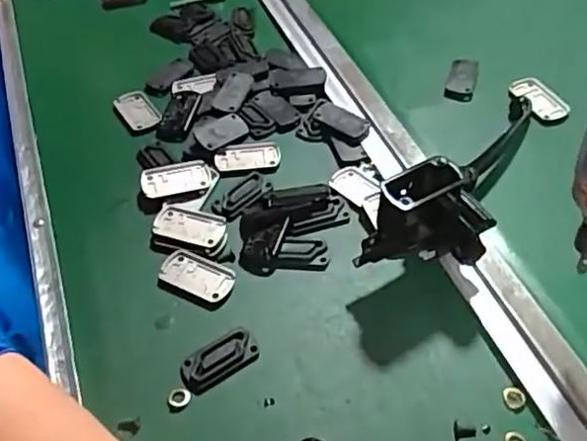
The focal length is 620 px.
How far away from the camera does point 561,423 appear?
361 mm

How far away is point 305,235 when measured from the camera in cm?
45.0

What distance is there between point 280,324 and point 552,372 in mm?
170

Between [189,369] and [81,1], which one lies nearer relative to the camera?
[189,369]

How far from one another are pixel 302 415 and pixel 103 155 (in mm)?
543

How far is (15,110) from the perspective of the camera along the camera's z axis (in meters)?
0.556

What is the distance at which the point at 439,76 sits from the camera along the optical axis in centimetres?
55.1

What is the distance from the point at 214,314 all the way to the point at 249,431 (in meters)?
0.081

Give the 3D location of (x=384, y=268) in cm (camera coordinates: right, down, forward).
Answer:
(6.3, 3.3, 43.3)

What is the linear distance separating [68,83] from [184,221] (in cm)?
40.6

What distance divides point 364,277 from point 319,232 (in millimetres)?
48

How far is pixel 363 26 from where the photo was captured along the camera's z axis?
622mm

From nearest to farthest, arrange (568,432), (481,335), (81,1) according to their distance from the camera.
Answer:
(568,432) → (481,335) → (81,1)

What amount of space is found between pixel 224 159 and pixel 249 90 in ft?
0.259

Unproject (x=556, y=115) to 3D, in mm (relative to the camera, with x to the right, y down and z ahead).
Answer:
(219, -87, 520)

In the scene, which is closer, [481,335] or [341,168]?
[481,335]

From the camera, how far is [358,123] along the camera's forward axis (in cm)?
50.6

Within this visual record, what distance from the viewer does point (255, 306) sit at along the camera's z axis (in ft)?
1.374

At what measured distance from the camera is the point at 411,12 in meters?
0.622

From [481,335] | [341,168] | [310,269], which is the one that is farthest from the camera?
[341,168]

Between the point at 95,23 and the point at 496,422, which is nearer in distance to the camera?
the point at 496,422

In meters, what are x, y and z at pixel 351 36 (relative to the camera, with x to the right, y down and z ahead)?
(0.058, -0.185, 0.625)

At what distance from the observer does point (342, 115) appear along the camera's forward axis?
51.9 cm
